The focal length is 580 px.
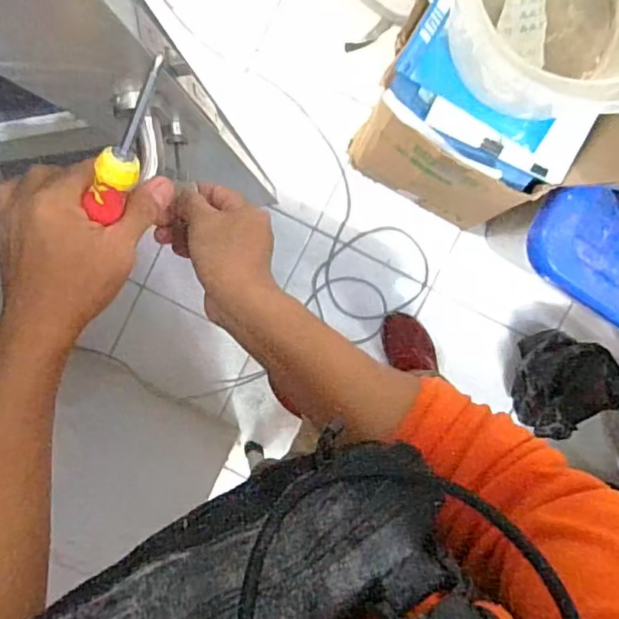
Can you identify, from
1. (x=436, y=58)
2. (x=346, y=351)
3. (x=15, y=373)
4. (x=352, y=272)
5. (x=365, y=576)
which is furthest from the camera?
(x=352, y=272)

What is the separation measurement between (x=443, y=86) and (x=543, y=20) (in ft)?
0.48

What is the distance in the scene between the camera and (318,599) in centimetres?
23.1

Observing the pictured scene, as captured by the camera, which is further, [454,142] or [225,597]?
[454,142]

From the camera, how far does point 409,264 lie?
132.2 centimetres

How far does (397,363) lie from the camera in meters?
1.34

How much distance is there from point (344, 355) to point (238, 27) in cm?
110.2

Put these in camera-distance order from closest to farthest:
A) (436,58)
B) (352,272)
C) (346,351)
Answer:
(346,351)
(436,58)
(352,272)

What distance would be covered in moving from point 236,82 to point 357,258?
478mm

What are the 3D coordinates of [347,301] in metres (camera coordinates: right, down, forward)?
(0.086, -0.021, 1.328)

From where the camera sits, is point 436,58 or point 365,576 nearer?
point 365,576

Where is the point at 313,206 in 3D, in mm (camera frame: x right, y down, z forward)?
(8, -235, 1313)

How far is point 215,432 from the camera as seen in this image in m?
1.33

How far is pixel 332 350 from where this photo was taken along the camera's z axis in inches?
15.85

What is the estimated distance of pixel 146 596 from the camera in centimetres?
24.2

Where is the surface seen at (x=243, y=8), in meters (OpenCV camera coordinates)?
(-0.145, -0.663, 1.262)

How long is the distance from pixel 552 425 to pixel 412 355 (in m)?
0.33

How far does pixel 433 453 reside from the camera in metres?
0.36

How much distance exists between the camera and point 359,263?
131.7 centimetres

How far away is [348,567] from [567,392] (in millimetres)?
1049

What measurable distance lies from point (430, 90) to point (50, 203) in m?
0.61

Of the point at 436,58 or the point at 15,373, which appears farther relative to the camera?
the point at 436,58

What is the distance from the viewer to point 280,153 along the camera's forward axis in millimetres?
1306
